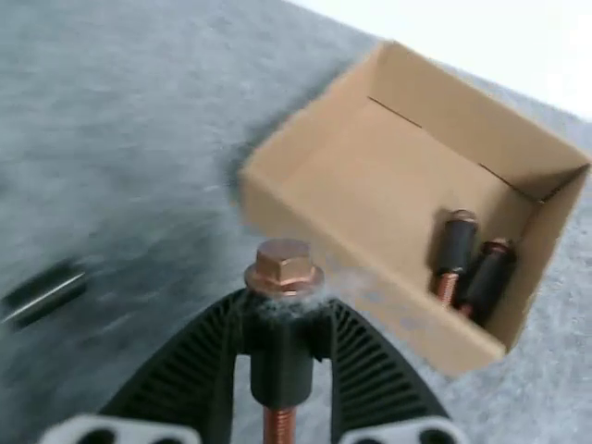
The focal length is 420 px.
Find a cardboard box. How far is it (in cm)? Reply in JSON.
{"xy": [388, 185], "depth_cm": 28.3}
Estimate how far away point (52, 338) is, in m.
0.20
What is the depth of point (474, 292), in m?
0.23
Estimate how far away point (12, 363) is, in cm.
19.7
